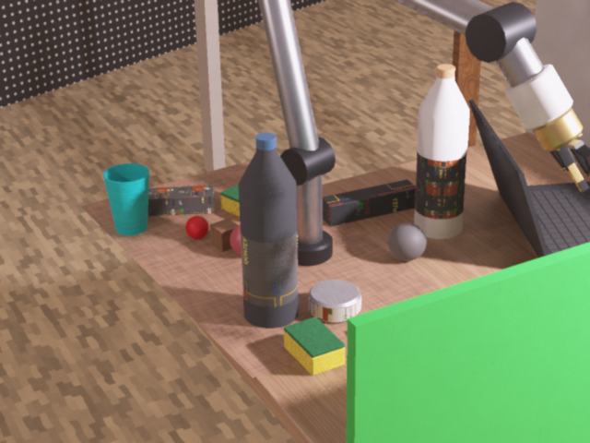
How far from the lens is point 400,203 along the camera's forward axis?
6.933ft

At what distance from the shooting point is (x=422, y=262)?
195.0 centimetres

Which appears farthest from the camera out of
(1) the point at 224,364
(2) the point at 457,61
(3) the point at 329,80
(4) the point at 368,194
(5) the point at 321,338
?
(3) the point at 329,80

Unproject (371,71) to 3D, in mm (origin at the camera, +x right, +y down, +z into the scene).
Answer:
(345, -680, 5086)

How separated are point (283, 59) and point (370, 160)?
2439mm

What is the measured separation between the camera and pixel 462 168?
77.80 inches

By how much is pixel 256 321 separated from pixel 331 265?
0.228m

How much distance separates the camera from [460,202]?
200.8 cm

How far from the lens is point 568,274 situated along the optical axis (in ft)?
4.720

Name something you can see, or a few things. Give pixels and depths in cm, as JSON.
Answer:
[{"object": "ball", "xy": [407, 242], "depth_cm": 191.4}, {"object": "box", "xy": [181, 200], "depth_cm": 211.0}]

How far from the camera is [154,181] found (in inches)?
161.56

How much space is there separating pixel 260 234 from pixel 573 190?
2.483 feet

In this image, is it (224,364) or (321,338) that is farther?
(224,364)

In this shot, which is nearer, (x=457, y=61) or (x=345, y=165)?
(x=457, y=61)

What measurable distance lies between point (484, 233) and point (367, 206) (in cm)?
22.1

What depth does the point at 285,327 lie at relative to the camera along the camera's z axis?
1.707m

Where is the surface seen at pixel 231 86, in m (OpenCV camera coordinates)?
(-0.279, -0.597, 4.948)

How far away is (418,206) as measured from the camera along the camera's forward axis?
2020 millimetres
